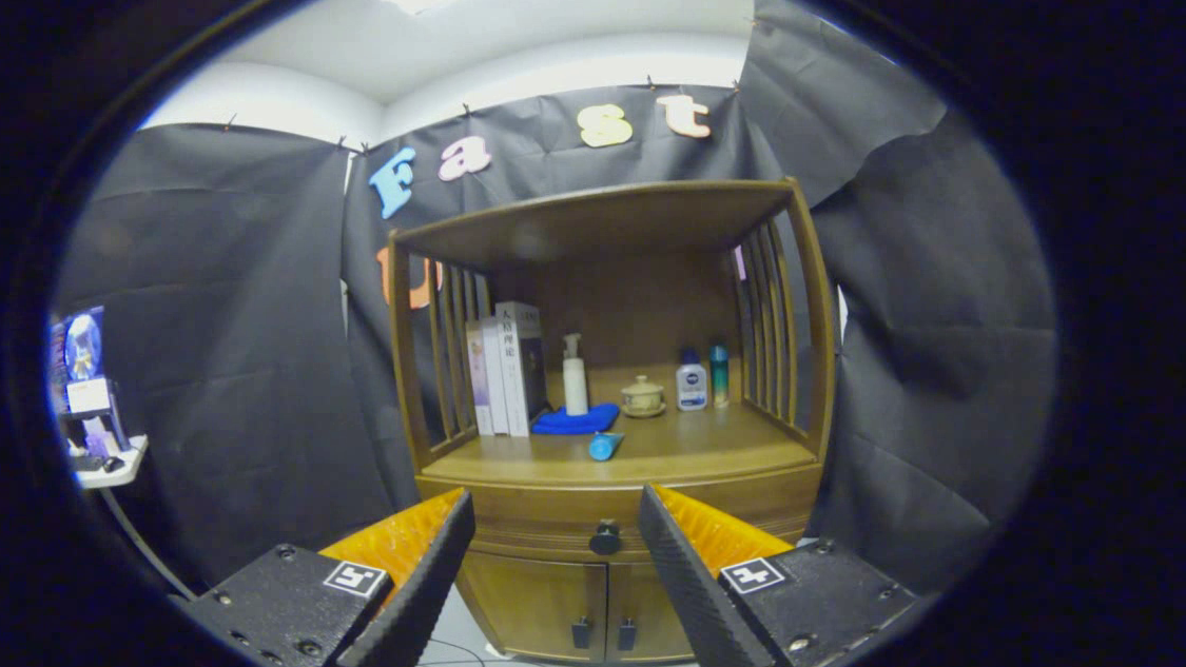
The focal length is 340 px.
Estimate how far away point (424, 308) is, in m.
1.075
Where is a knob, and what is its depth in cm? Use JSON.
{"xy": [603, 545], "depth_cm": 35.2}
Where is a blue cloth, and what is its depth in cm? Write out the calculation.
Pixel: (556, 424)
Opposite edges: (534, 425), (617, 416)
Span in pixels = √((617 - 534)² + (425 - 416)²) = 83 px
Real span ≈ 15.4 cm
Depth = focal length × real span / span in pixels = 340 × 15.4 / 83 = 63.1 cm
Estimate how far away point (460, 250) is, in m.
0.530
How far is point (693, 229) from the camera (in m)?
0.481
